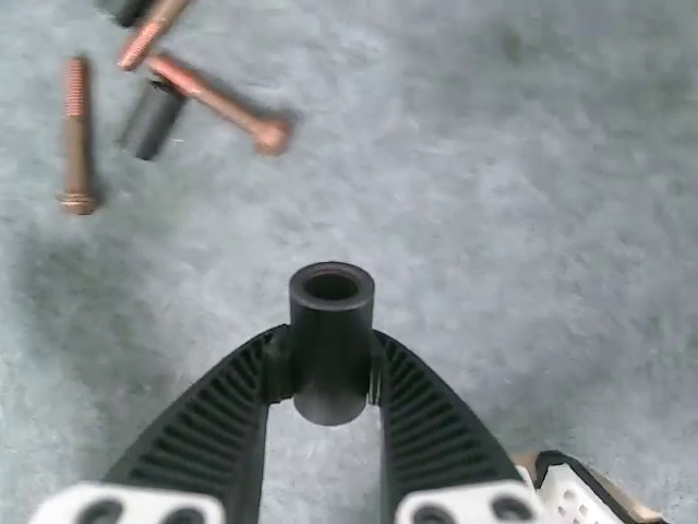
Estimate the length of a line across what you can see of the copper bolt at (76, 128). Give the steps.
Actual size ≈ 7.5 cm
Edge pixels: (76, 57), (76, 214)
Apparent size = 214 - 57 = 157 px
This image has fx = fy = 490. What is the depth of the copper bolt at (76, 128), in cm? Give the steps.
Distance = focal length · actual size / apparent size = 490 · 7.5 / 157 = 23.4 cm
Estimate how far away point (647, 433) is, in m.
0.25
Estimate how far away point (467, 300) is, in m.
0.25
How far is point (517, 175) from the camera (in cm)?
23.0
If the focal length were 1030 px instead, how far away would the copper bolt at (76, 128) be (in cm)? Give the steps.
Distance = focal length · actual size / apparent size = 1030 · 7.5 / 157 = 49.2 cm
